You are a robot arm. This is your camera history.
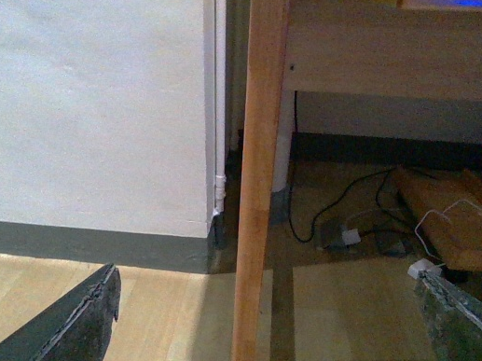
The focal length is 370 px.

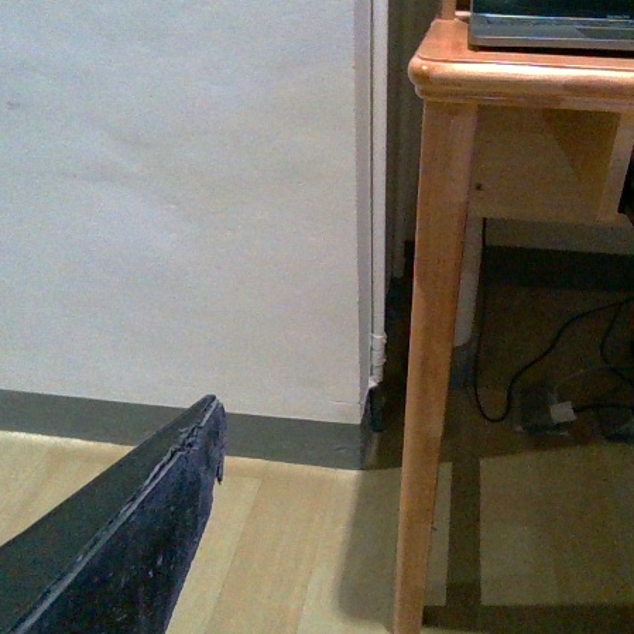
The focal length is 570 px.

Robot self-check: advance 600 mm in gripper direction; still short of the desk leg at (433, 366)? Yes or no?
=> No
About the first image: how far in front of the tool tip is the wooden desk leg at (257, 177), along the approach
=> For the fingertips to be even with the wooden desk leg at (257, 177), the arm must advance 335 mm.
